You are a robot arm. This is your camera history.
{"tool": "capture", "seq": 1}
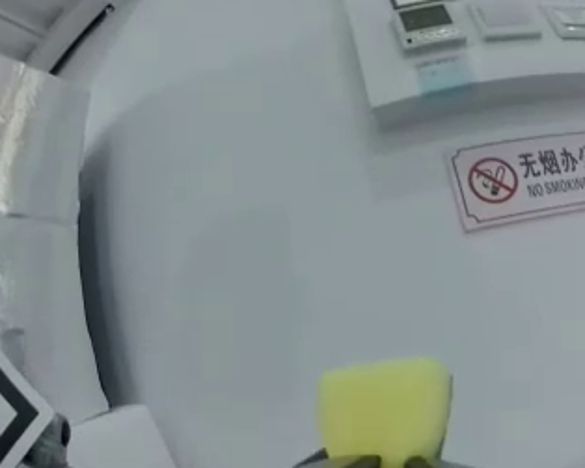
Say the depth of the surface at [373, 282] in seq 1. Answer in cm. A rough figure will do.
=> 35cm
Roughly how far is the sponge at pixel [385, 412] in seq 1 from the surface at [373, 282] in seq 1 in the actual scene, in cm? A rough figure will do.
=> 26cm
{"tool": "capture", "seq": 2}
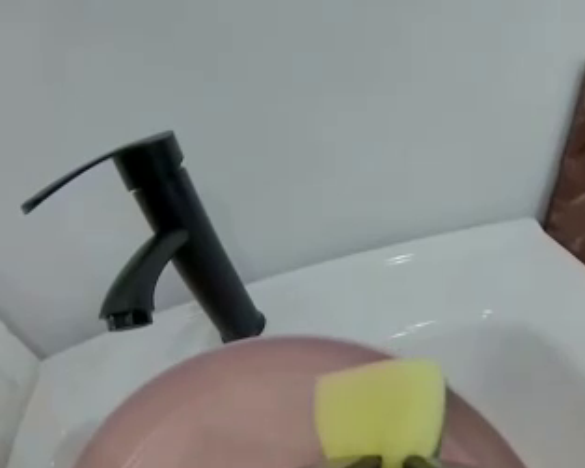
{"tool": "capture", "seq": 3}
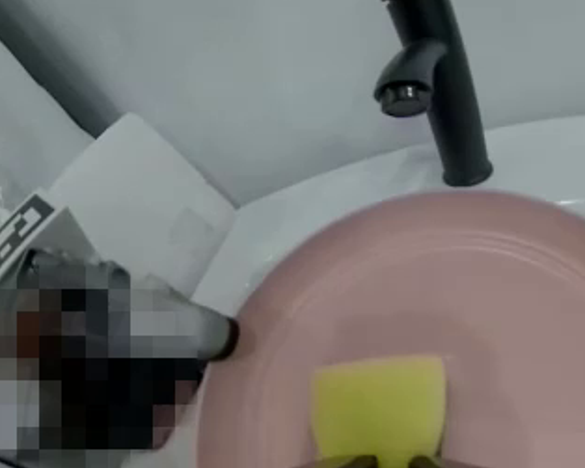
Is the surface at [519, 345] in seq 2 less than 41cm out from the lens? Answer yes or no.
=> Yes
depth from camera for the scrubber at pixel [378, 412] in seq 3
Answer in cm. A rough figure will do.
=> 10cm
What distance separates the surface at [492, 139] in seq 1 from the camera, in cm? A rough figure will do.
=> 32cm
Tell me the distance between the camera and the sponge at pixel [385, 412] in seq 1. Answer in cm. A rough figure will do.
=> 10cm
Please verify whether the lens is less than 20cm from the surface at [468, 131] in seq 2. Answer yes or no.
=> No
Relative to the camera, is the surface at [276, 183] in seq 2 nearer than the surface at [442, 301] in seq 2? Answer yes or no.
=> No
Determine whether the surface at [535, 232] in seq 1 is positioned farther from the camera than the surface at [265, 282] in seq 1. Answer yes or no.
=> No
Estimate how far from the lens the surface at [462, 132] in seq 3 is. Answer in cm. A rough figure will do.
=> 19cm
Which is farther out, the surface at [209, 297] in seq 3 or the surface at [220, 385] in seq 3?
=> The surface at [209, 297] in seq 3
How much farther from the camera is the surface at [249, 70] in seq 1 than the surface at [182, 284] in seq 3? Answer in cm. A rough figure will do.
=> 11cm
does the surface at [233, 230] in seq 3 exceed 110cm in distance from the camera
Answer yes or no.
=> No
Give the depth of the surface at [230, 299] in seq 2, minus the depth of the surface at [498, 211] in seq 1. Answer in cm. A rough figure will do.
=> -6cm
